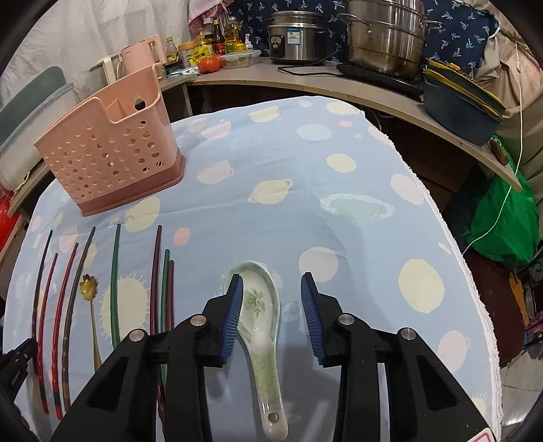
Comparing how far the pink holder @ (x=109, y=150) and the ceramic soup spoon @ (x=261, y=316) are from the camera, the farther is the pink holder.
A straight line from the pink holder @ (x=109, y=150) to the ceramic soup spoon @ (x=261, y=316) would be 23.0 centimetres long.
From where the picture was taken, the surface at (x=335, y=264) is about 15.4 centimetres away.
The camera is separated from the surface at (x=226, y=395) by 10.4 centimetres.
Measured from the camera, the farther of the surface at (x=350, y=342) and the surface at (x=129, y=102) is the surface at (x=129, y=102).
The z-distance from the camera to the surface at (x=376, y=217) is 17.7 centimetres.
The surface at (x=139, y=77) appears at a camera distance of 16.0 centimetres.
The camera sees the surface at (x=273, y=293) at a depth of 14.3 centimetres.
